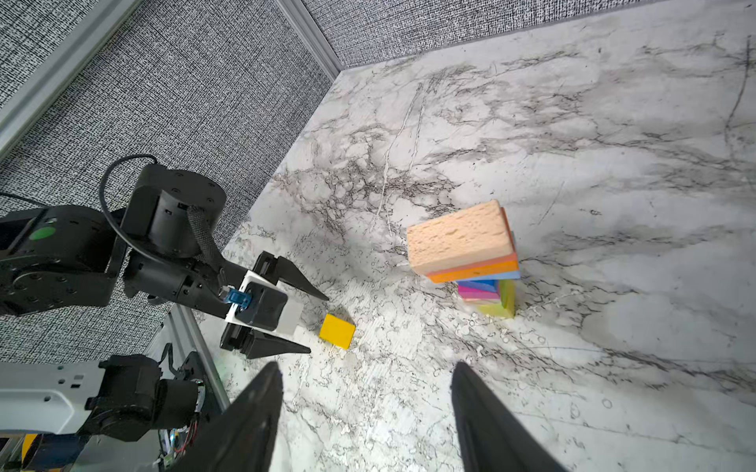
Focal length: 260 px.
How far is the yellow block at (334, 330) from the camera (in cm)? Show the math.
Real size ≈ 4.2 cm
Endpoints: (322, 325), (352, 338)
Size in the image = √((352 - 322)² + (338 - 325)²) = 33 px
Distance from the camera = focal length · real size / size in the image = 260 · 4.2 / 33 = 33.1 cm
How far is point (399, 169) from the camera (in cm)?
43.7
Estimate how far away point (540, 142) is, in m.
0.320
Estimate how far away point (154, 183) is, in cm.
22.2
